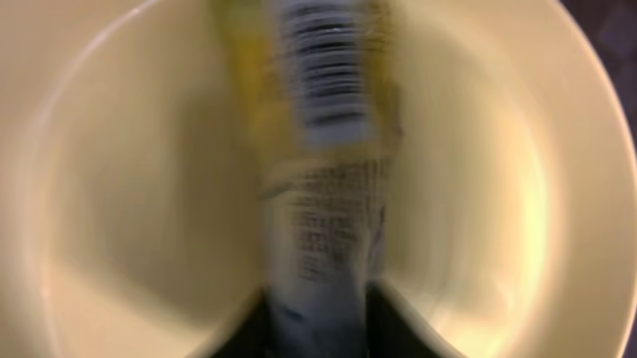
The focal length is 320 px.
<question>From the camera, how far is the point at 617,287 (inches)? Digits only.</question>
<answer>4</answer>
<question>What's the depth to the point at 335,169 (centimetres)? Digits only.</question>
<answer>8</answer>
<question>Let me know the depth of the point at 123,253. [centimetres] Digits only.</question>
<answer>10</answer>
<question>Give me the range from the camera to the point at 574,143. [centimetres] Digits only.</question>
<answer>10</answer>
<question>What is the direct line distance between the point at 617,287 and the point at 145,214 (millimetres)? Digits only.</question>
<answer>149</answer>
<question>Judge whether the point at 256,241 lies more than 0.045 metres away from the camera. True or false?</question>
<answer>True.</answer>
